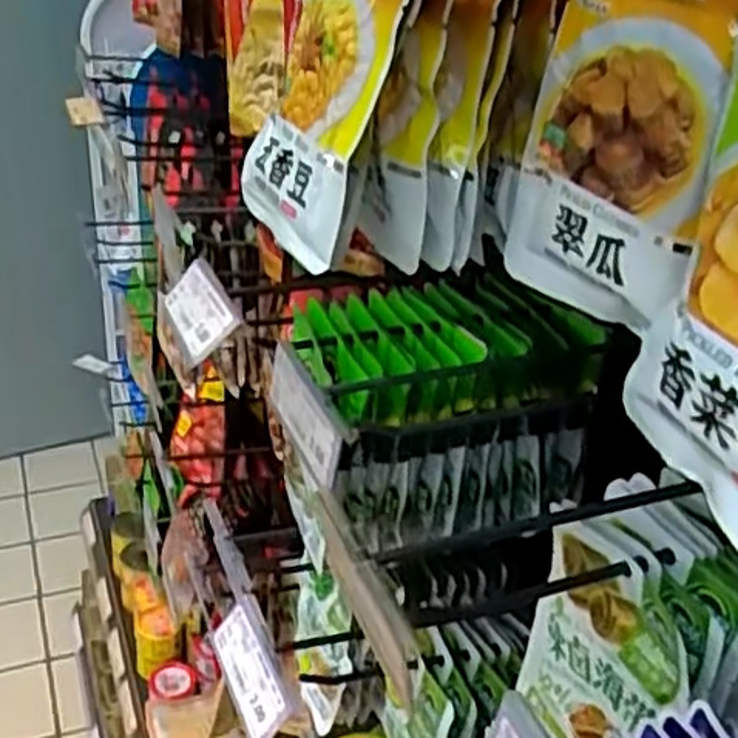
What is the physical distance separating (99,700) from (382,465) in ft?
4.064

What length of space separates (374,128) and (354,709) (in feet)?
1.765

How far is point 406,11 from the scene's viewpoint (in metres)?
0.384

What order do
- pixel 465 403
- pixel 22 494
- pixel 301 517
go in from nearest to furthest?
pixel 465 403 → pixel 301 517 → pixel 22 494

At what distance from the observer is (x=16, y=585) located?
2164 millimetres

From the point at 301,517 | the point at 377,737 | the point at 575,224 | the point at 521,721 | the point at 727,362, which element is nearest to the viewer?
the point at 727,362

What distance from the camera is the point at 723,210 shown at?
11.35 inches

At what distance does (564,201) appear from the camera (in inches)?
16.09

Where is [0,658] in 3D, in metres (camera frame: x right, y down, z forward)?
(-0.799, 0.630, 1.994)

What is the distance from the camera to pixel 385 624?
39.8cm

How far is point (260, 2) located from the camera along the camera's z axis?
1.024 metres

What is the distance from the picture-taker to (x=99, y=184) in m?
2.022

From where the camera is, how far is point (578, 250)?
404 mm

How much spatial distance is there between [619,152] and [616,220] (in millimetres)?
26

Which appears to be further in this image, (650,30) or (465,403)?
(465,403)

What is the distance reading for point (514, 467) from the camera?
2.304 ft

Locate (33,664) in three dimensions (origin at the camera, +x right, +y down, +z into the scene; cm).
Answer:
(-71.8, 63.3, 197.1)

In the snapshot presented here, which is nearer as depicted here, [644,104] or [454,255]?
[644,104]

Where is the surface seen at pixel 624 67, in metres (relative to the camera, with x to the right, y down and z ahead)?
(0.098, -0.116, 0.371)

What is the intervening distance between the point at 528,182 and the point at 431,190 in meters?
0.044

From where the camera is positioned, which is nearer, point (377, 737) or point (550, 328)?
point (550, 328)

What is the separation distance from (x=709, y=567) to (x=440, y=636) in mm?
257

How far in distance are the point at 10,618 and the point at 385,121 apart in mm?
1969
